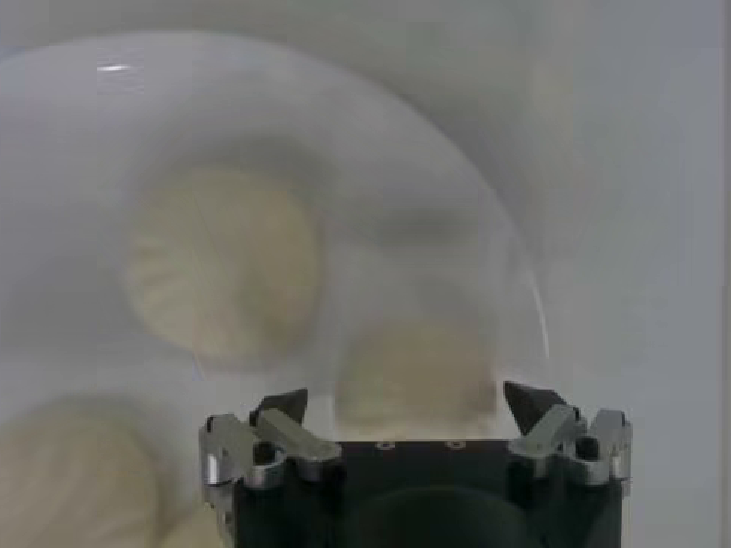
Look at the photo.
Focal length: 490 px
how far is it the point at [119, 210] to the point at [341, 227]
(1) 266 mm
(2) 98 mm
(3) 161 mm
(2)
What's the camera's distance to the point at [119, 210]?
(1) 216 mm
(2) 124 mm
(1)
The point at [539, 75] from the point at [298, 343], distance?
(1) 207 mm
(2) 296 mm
(1)
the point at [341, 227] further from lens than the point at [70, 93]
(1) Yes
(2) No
(1)
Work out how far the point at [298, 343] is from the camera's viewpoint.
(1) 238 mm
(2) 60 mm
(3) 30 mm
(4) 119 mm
(1)
